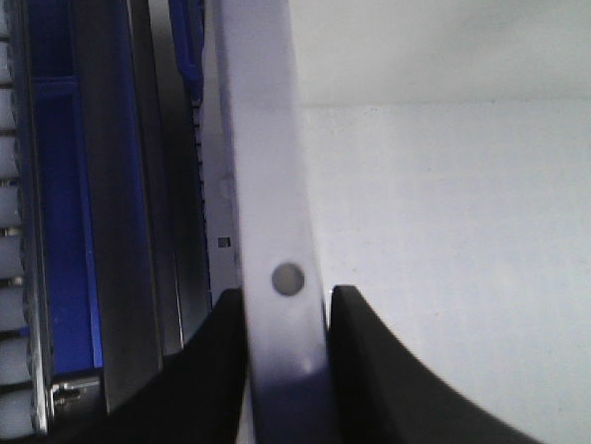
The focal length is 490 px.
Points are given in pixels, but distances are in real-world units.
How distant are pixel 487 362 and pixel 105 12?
347mm

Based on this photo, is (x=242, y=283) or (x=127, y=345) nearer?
(x=242, y=283)

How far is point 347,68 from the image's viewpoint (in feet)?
0.871

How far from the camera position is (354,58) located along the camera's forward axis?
256 millimetres

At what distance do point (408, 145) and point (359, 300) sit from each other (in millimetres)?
237

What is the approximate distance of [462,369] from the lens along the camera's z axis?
31.6 centimetres

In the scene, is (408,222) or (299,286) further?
(408,222)

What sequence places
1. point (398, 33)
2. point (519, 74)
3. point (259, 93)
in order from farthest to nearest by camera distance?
point (519, 74), point (398, 33), point (259, 93)

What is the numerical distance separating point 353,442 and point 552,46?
0.260 meters

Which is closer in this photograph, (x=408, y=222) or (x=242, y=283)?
(x=242, y=283)

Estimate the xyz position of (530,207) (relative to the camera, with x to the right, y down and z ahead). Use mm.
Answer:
(160, -10, 341)

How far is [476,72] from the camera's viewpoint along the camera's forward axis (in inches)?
11.48

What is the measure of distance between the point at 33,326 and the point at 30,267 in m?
0.040

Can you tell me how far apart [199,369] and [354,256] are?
0.775 feet

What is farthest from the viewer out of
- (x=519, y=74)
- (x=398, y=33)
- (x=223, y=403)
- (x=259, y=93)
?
(x=519, y=74)

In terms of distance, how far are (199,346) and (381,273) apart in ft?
0.773

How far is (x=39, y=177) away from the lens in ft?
1.170

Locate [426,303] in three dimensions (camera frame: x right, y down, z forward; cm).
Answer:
(8.2, 5.2, 31.7)

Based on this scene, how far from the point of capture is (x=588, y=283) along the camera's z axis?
1.112 feet

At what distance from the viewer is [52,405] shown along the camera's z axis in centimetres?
31.7

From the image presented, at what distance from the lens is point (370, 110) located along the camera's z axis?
1.076ft

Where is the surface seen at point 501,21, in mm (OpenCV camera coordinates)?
(99, -97, 237)

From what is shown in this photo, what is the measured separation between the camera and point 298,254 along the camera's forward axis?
0.094 metres
